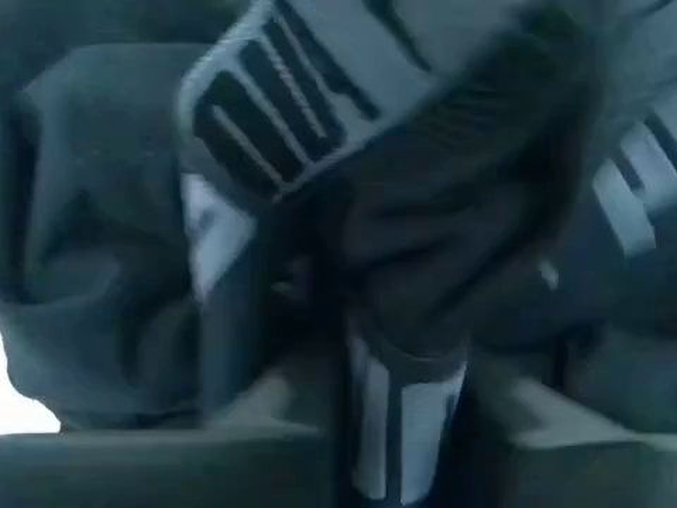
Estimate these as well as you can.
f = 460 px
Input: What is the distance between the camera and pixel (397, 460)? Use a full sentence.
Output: Along the camera's viewing axis, pixel (397, 460) is 0.078 metres out.
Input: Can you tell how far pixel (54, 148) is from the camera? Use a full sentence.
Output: Pixel (54, 148) is at a depth of 0.097 metres.
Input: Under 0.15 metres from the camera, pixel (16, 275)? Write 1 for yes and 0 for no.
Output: 1
